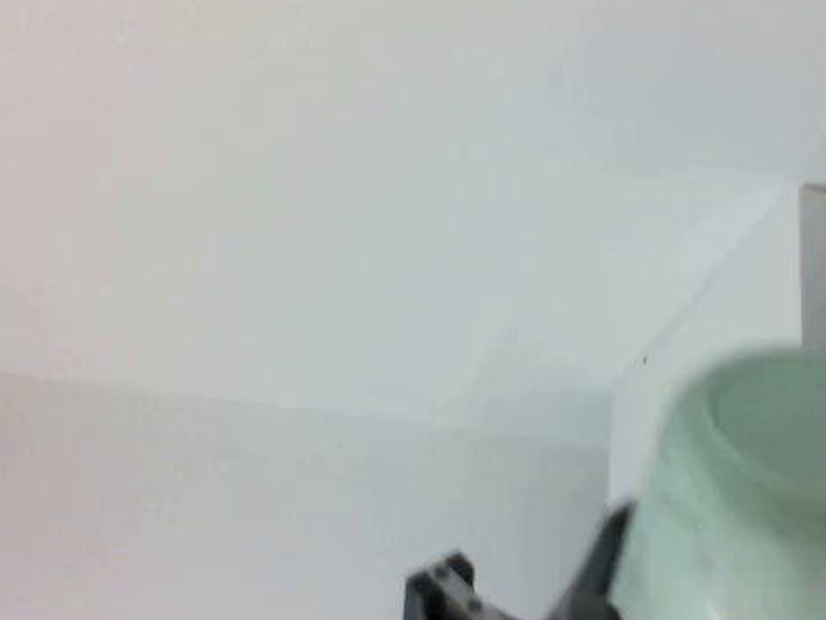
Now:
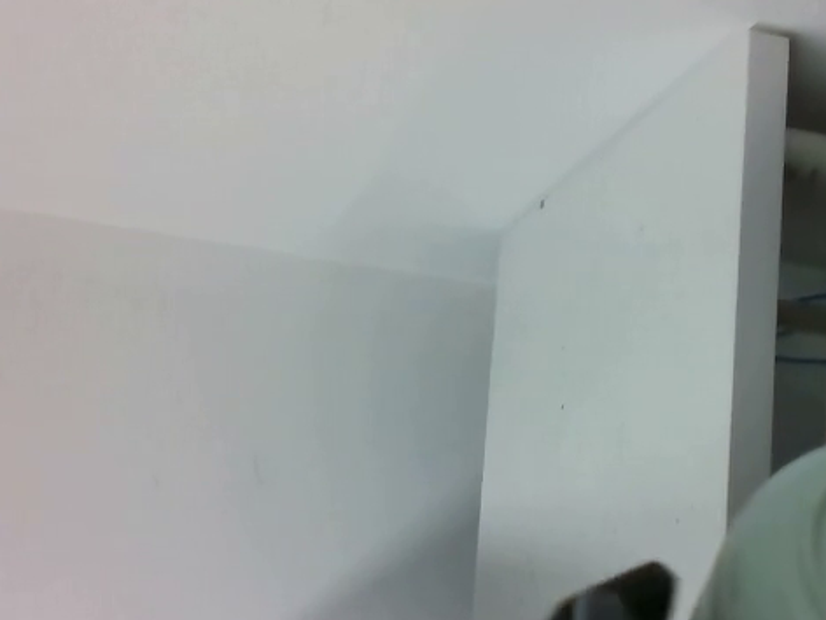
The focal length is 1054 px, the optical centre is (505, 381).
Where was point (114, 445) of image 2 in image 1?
[271, 592]
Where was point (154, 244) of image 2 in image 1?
[309, 415]
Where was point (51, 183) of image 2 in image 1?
[227, 362]
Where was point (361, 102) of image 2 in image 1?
[480, 274]
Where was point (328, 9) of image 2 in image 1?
[450, 197]
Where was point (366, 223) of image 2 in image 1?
[490, 386]
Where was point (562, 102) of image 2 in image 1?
[649, 263]
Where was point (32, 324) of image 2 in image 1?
[205, 486]
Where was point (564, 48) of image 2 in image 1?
[645, 215]
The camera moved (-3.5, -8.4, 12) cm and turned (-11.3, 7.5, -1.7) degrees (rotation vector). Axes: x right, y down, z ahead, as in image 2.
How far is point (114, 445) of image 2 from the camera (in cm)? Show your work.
In image 1: (271, 592)
Lens distortion: small
Corrected for the turn = (271, 592) rotated by (11.3, -7.5, 1.7) degrees = (123, 376)
Parallax in y = 376 - 445 = -69 px
Pixels from centre = 376 - 381 = -5 px
Depth = (focal length * move down - pixels from centre * move ahead) / parallax = (1054 * (-8.4) - (-5) * 12) / (-69) = (-8853.6 - (-60)) / (-69) = -8793.6 / (-69) = 127.4 cm
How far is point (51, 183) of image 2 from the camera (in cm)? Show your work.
In image 1: (227, 362)
Lens distortion: small
Corrected for the turn = (227, 362) rotated by (11.3, -7.5, 1.7) degrees = (68, 133)
Parallax in y = 133 - 183 = -50 px
Pixels from centre = 133 - 381 = -248 px
Depth = (focal length * move down - pixels from centre * move ahead) / parallax = (1054 * (-8.4) - (-248) * 12) / (-50) = (-8853.6 - (-2976)) / (-50) = -5877.6 / (-50) = 117.6 cm
